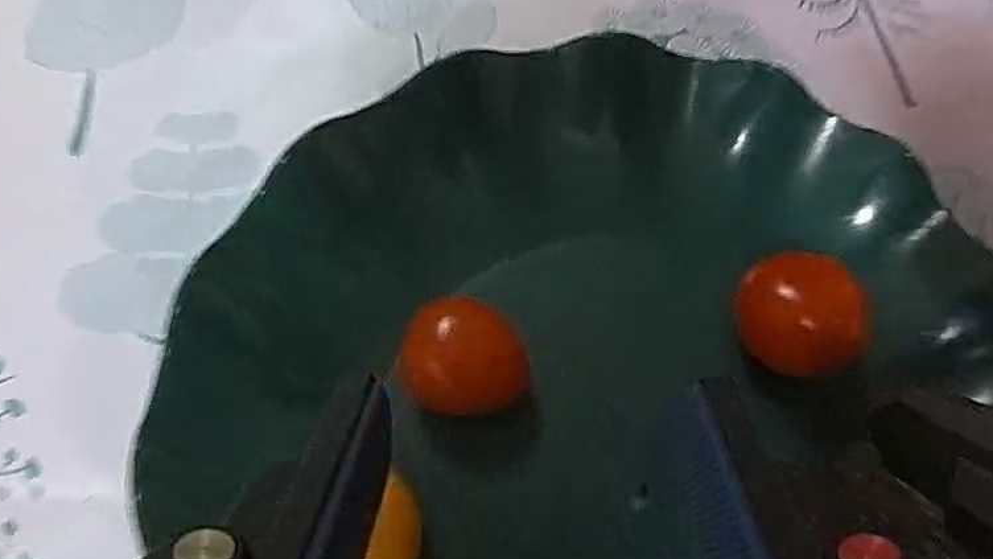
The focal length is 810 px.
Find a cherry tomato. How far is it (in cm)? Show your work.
Position in the image: (796, 303)
Edge pixels: (801, 251), (801, 377)
Size in pixels = 377 − 251 = 126 px
True size ≈ 3.2 cm
Distance = focal length × true size / size in pixels = 810 × 3.2 / 126 = 20.6 cm
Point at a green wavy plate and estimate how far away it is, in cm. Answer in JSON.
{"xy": [598, 189], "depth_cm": 22.3}
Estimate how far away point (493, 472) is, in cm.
19.0
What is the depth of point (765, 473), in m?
0.092
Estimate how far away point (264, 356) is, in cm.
18.6
